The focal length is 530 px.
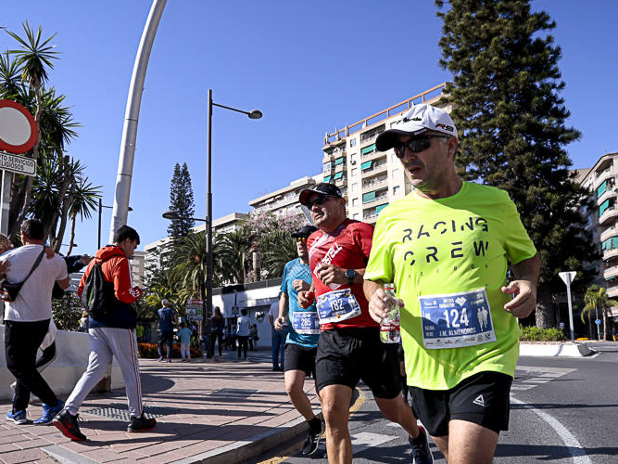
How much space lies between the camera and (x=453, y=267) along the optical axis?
206 centimetres

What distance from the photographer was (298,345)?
409cm

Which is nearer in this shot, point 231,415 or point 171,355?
point 231,415

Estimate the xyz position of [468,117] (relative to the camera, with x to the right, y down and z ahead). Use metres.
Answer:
(8.83, -6.24, 30.66)

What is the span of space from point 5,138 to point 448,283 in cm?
574

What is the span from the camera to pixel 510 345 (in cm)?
199

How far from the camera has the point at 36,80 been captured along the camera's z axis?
13.5 meters

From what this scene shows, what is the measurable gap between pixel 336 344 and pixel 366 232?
0.70 m

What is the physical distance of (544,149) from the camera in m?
29.6

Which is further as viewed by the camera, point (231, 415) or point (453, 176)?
point (231, 415)

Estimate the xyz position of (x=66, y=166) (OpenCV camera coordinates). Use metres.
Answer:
(-7.22, -1.90, 15.80)

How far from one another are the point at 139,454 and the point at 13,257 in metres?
2.23

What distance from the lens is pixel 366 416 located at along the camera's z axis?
6148 millimetres

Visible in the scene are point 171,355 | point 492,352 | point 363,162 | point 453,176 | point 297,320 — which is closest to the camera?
point 492,352

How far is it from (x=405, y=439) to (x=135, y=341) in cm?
267

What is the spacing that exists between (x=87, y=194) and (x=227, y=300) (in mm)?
28436

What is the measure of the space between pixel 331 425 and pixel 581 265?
30.8m

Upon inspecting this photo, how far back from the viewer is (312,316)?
13.0 ft

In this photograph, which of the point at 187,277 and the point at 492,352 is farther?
the point at 187,277

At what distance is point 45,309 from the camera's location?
4.83 m

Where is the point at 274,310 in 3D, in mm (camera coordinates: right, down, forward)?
(-751, 1726, 11431)

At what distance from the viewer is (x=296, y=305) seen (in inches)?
165

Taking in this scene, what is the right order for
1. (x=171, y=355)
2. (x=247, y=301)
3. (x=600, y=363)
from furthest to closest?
(x=247, y=301), (x=171, y=355), (x=600, y=363)
